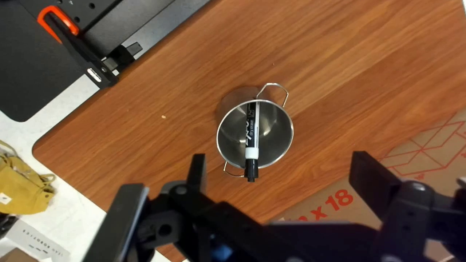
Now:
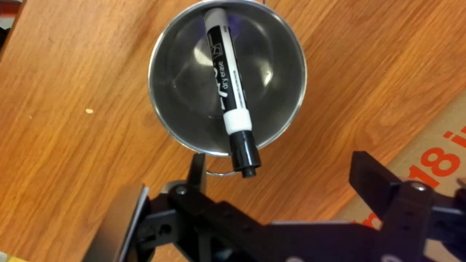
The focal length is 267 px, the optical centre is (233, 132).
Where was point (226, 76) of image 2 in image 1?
[253, 129]
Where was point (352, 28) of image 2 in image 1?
[320, 116]
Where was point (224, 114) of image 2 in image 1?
[246, 148]
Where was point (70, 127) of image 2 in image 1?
[148, 122]
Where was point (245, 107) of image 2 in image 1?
[258, 147]
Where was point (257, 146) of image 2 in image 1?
[258, 167]
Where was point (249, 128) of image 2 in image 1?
[257, 158]
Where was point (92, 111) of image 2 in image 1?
[165, 117]
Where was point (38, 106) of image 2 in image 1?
[135, 106]
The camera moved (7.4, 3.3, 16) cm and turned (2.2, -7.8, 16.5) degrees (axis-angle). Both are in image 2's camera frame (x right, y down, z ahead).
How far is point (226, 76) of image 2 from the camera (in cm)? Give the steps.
Same point in image 1: (253, 129)
Lens distortion: small
Without the rotation = (253, 129) rotated by (-2.2, 7.8, -16.5) degrees = (289, 128)
Parallax in x = 289 - 226 = 63 px
Pixels from centre = 289 - 233 = 56 px
Depth = (focal length × move right - pixels from centre × move ahead) / parallax = (267 × 7.4 - 56 × 16) / 63 = (1975.8 - 896) / 63 = 1079.8 / 63 = 17.1 cm
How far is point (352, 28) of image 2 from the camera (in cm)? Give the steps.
Same point in image 1: (320, 116)
Lens distortion: small
Without the rotation = (320, 116) rotated by (-2.2, 7.8, -16.5) degrees = (354, 95)
Parallax in y = 95 - 28 = 67 px
Pixels from centre = 95 - 132 = -37 px
Depth = (focal length × move down - pixels from centre × move ahead) / parallax = (267 × 3.3 - (-37) × 16) / 67 = (881.1 - (-592)) / 67 = 1473.1 / 67 = 22.0 cm
